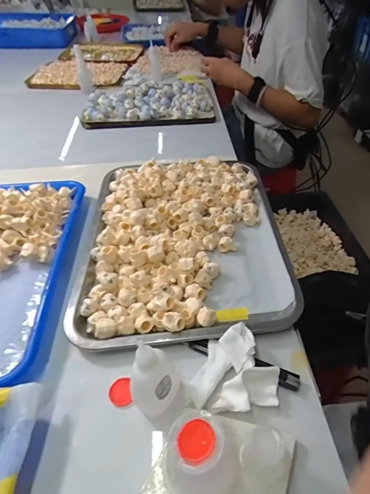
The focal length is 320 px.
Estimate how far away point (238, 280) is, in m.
0.425
